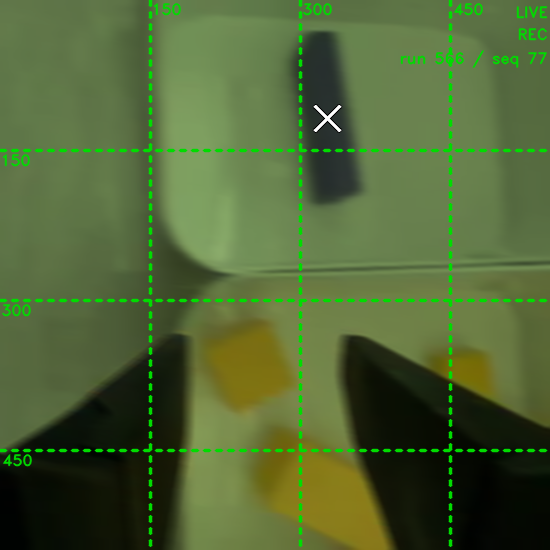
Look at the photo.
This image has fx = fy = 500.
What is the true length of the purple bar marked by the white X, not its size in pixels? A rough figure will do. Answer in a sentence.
The estimated length of the purple bar marked by the white X is 8 cm.
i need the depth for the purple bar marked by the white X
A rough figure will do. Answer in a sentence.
The image puts the purple bar marked by the white X at a depth of 23 cm.
